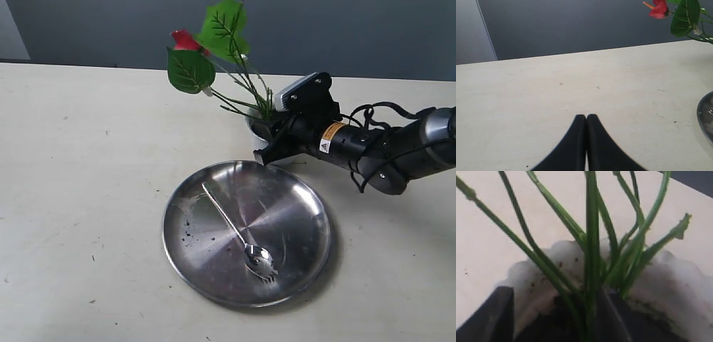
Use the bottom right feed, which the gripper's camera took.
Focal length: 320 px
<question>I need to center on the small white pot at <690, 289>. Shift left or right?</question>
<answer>right</answer>
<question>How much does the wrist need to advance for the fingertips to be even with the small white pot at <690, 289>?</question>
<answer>about 4.3 cm</answer>
